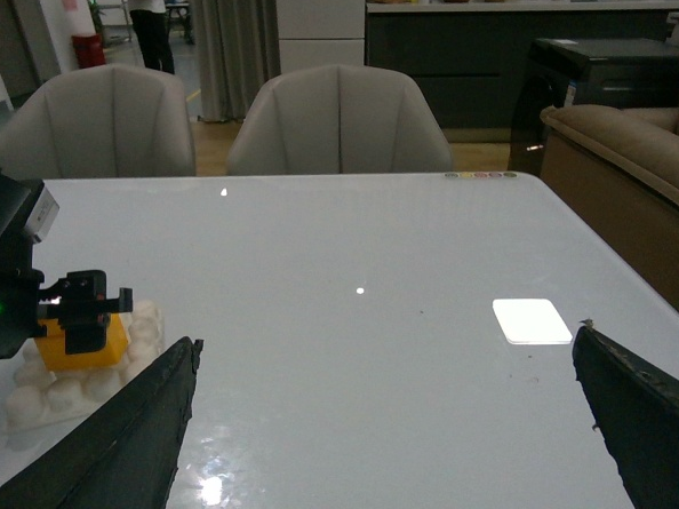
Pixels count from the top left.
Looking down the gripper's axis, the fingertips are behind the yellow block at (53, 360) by 207 millimetres.
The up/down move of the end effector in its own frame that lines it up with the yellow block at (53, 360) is 214 millimetres down.
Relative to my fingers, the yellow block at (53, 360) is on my left.
